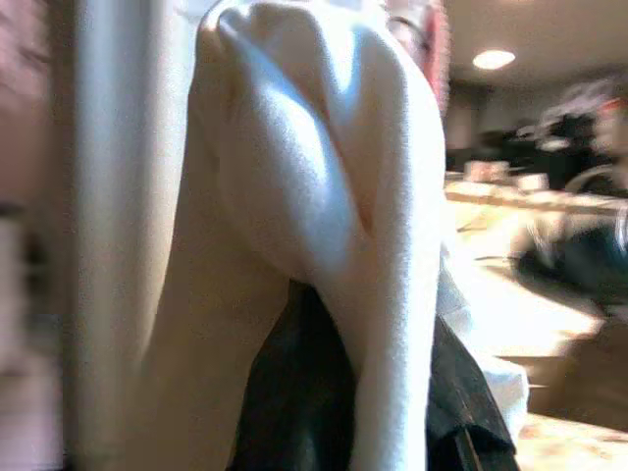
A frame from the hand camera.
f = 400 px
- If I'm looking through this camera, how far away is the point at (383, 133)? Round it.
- 6 centimetres
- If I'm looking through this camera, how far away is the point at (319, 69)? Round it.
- 7 centimetres
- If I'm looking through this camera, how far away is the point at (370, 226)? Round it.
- 6 centimetres
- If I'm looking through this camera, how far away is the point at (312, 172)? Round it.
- 6 centimetres
